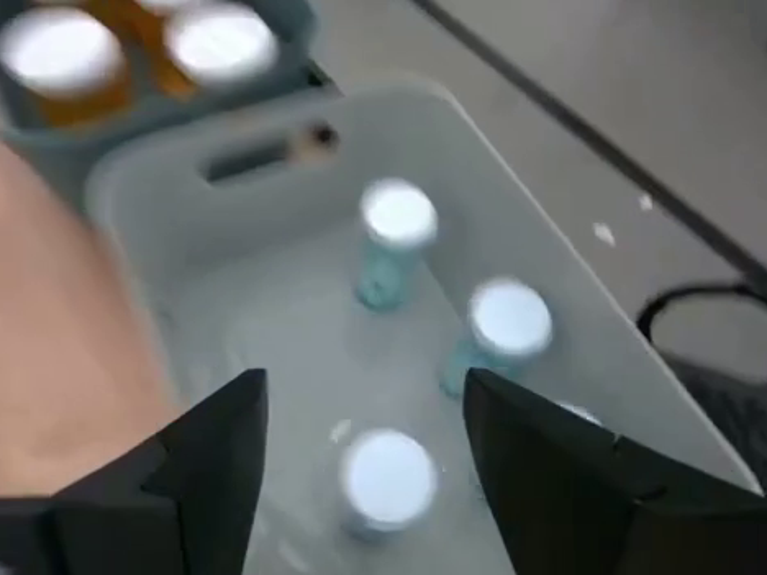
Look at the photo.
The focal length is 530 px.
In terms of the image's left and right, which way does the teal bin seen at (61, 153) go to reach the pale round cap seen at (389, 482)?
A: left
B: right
B
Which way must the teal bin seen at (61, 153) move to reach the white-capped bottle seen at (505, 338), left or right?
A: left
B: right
B
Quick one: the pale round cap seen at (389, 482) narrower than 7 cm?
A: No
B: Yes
B
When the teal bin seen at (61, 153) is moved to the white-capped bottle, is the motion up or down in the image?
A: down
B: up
A
